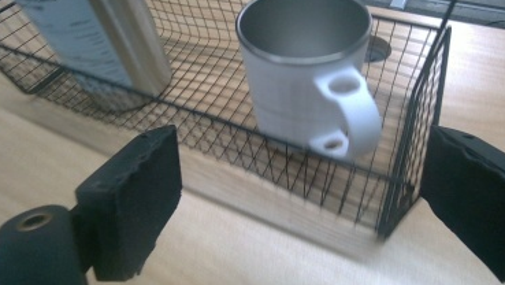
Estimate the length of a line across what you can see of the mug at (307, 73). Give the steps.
Physical size ≈ 6.8 cm
Edge pixels: (248, 79), (359, 69)
Size in the image = √((359 − 248)² + (79 − 69)²) = 111 px
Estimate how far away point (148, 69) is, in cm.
27.2
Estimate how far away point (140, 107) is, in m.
0.291
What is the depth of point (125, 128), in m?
0.277
